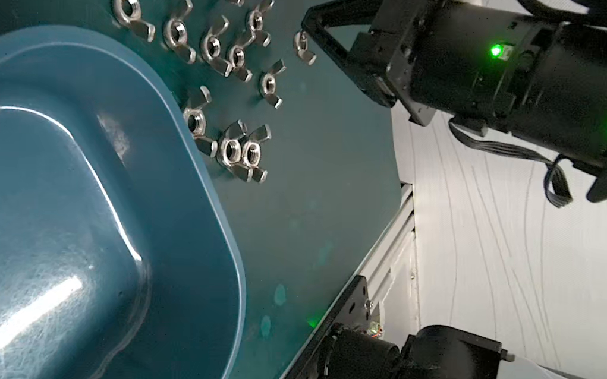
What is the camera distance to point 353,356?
1.295 ft

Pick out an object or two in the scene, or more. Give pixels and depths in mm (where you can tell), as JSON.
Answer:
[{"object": "box", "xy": [213, 230], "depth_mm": 180}, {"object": "nut", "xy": [302, 48]}]

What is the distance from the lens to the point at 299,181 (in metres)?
0.357

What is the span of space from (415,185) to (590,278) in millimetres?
229

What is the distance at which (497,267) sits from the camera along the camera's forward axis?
0.634m

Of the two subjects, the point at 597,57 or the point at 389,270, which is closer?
the point at 597,57

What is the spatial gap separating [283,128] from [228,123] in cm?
6.8

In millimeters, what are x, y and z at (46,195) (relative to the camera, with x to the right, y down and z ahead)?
(-116, 3, 162)

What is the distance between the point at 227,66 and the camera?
0.259 metres

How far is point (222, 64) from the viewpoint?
254 mm

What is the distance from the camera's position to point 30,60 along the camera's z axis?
11.2 centimetres

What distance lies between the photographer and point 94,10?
18.0 cm

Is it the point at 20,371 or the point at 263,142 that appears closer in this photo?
the point at 20,371

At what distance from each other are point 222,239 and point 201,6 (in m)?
0.144

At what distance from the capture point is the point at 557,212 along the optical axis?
1.862 feet

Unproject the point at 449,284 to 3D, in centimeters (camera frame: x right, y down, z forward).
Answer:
(21.8, 13.9, 68.1)

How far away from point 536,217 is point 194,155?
54.0cm

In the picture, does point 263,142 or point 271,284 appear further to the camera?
point 271,284
